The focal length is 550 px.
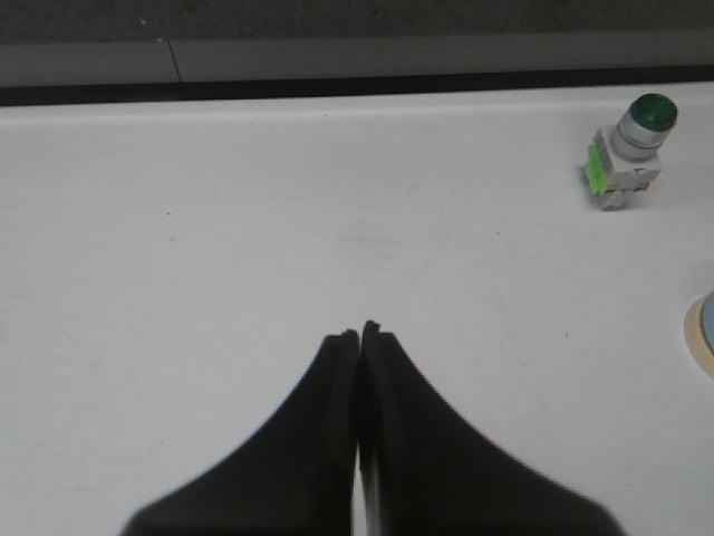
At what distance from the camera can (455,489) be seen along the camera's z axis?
0.205 ft

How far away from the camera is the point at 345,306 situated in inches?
13.11

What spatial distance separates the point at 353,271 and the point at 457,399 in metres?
0.098

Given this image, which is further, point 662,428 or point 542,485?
point 662,428

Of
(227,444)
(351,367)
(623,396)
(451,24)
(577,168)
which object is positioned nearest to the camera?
(351,367)

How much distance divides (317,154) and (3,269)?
0.209 metres

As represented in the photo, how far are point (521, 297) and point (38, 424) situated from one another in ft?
0.923

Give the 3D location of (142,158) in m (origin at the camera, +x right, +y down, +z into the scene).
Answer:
(-0.149, -0.059, 0.379)

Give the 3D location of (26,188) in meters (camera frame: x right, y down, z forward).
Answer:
(-0.218, -0.036, 0.363)

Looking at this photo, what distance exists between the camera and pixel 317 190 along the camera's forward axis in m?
0.374

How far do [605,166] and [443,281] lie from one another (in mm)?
124

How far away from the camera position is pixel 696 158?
1.307ft

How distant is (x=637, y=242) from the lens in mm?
363

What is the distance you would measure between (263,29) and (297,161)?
8.7 centimetres

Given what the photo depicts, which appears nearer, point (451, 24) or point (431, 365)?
point (431, 365)

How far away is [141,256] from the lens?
0.342 meters

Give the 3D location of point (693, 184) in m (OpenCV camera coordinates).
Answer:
(0.235, -0.041, 0.386)

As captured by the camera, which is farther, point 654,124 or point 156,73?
point 156,73

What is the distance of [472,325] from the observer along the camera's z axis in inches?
13.01

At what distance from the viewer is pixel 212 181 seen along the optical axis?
37.3cm

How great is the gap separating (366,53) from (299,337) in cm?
20.7

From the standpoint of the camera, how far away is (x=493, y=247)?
1.173ft

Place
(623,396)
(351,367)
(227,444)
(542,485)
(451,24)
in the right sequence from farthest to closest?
(451,24), (623,396), (227,444), (351,367), (542,485)
